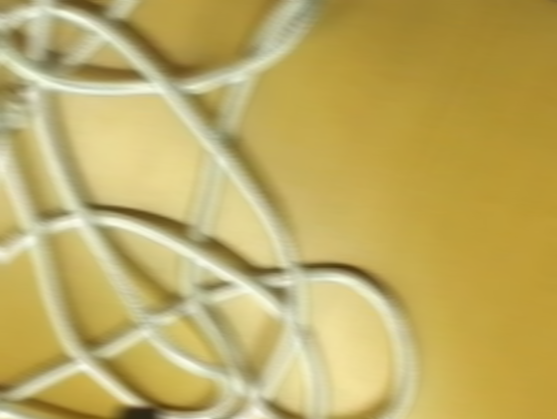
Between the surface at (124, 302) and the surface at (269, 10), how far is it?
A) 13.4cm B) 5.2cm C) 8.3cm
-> A) 13.4cm
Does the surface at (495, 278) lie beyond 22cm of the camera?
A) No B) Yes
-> B) Yes
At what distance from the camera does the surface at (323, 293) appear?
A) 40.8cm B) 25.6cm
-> A) 40.8cm
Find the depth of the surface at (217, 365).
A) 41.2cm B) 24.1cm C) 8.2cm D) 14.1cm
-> A) 41.2cm
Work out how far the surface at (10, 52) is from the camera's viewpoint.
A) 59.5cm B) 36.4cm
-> B) 36.4cm
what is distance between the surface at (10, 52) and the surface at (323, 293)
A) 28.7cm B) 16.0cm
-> B) 16.0cm
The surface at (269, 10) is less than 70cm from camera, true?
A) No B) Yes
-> B) Yes
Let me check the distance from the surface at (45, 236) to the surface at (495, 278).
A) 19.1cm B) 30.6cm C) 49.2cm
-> A) 19.1cm
